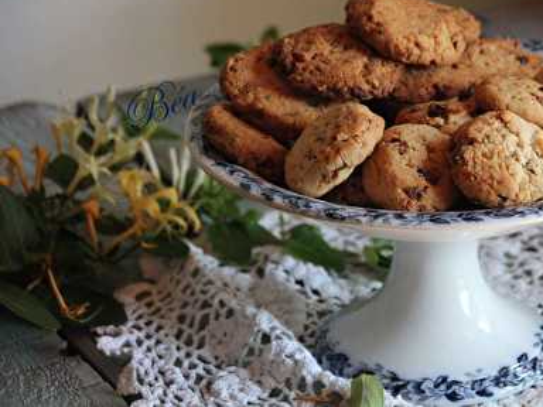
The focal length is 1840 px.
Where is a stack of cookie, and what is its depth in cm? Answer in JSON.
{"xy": [420, 112], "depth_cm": 84.4}
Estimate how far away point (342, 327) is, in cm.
91.2
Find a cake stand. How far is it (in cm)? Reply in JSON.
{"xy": [446, 274], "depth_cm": 89.2}
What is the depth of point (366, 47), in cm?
86.4
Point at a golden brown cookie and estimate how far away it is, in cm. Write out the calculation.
Position in the image: (467, 71)
Opposite edges: (393, 93), (538, 55)
Span in pixels = sqrt((538 - 393)^2 + (93 - 55)^2) = 150 px
Real span: about 7.1 cm
Distance = focal length * real span / span in pixels = 1840 * 7.1 / 150 = 87.1 cm
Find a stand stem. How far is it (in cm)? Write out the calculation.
Position in the image: (436, 317)
Opposite edges: (331, 324), (536, 317)
Span in pixels = sqrt((536 - 331)^2 + (324 - 317)^2) = 205 px
Real span: about 10.0 cm
Distance = focal length * real span / span in pixels = 1840 * 10.0 / 205 = 89.8 cm
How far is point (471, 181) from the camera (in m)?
0.80
